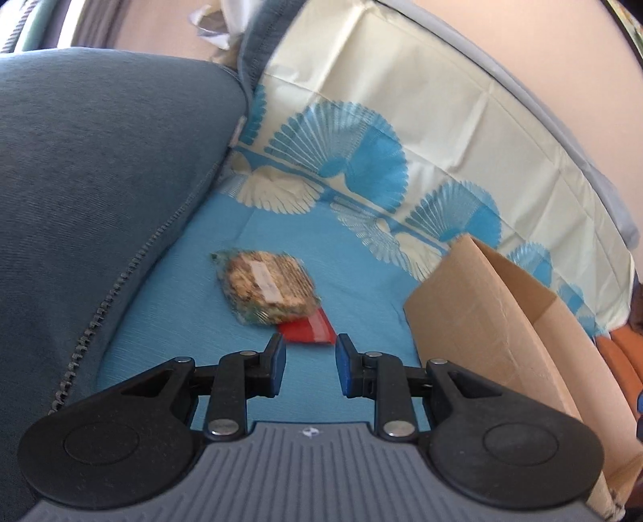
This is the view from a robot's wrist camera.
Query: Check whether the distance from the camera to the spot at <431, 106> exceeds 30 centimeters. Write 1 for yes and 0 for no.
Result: 1
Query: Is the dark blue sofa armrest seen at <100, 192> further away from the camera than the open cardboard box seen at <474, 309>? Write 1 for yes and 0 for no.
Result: 0
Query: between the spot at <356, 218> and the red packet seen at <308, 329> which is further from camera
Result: Probably the spot at <356, 218>.
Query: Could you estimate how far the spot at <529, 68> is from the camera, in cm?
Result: It's 52.6 centimeters away.
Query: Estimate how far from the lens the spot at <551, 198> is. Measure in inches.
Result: The spot at <551, 198> sits about 22.7 inches away.
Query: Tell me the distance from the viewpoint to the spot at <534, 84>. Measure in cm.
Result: It's roughly 55.0 centimeters from the lens.
